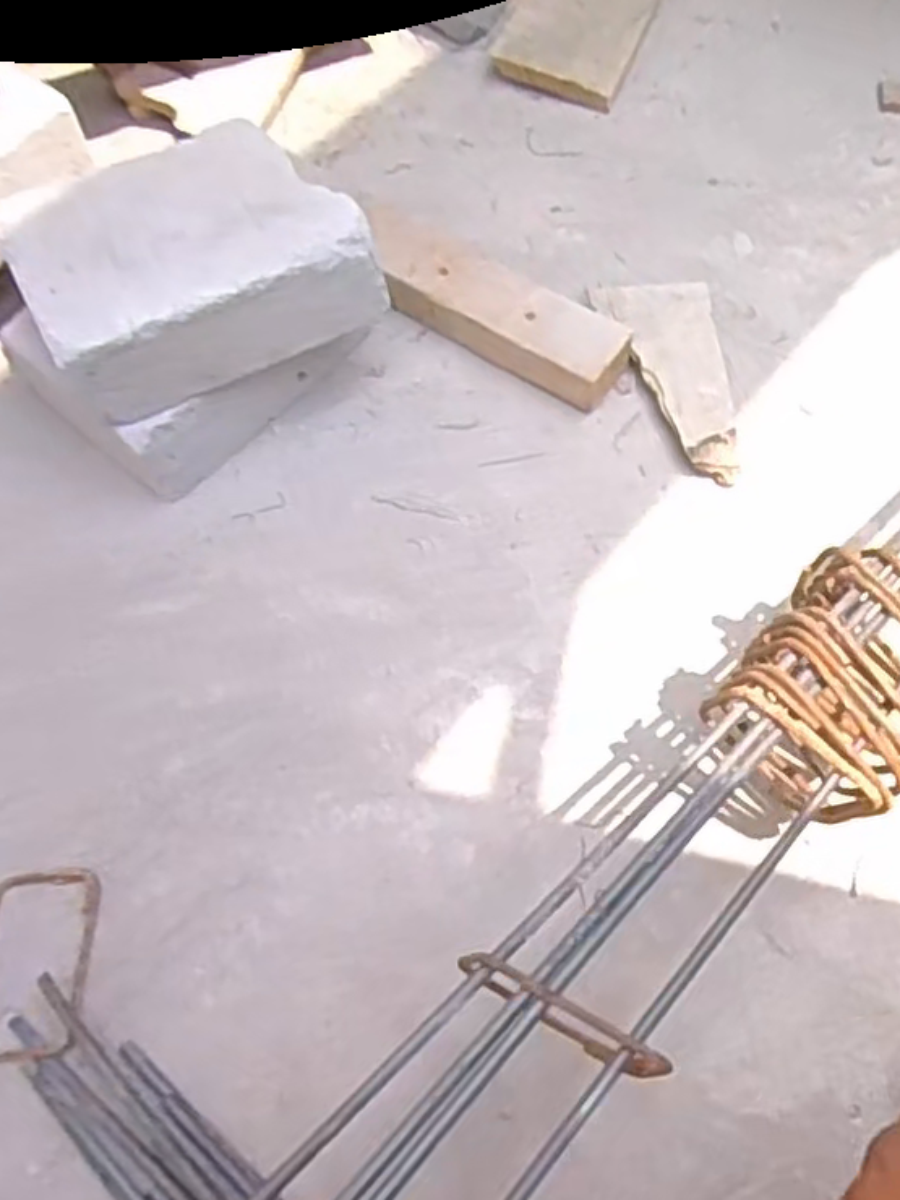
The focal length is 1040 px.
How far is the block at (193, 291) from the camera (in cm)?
65.1
